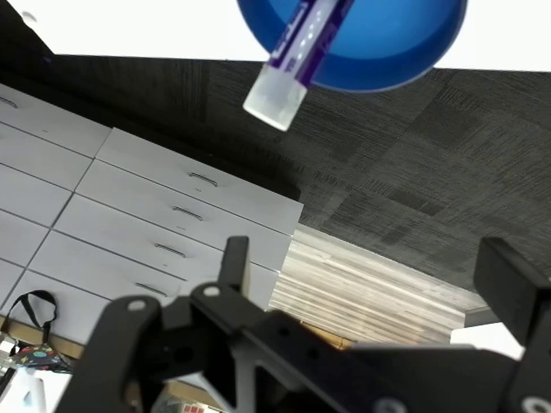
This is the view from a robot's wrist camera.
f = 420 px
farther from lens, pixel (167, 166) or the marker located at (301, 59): pixel (167, 166)
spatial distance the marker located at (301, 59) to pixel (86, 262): 153 centimetres
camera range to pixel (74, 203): 157 centimetres
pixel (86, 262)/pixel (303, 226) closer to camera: pixel (86, 262)
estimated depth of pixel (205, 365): 12 centimetres
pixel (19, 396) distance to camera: 225 centimetres
